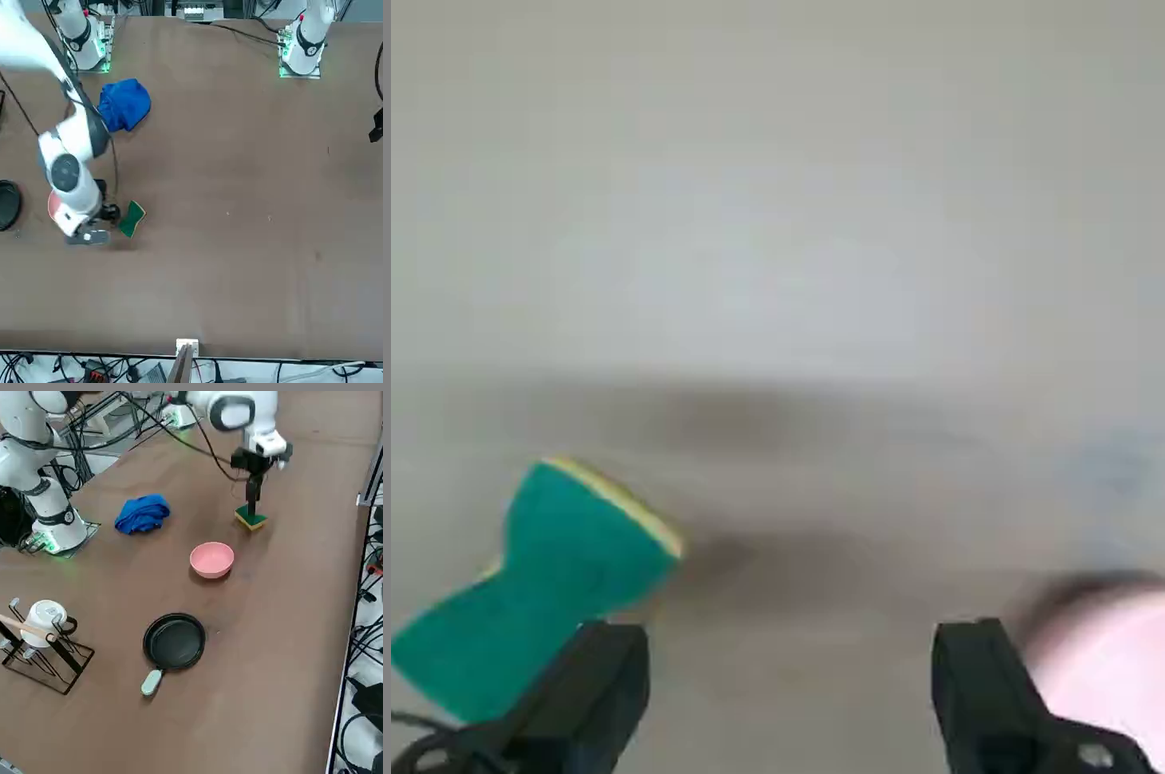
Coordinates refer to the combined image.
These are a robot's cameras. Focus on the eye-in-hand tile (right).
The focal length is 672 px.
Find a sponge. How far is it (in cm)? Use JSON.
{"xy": [539, 582], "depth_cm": 28.1}
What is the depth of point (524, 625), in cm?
28.0
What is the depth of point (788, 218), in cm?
28.6
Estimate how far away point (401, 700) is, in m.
0.290
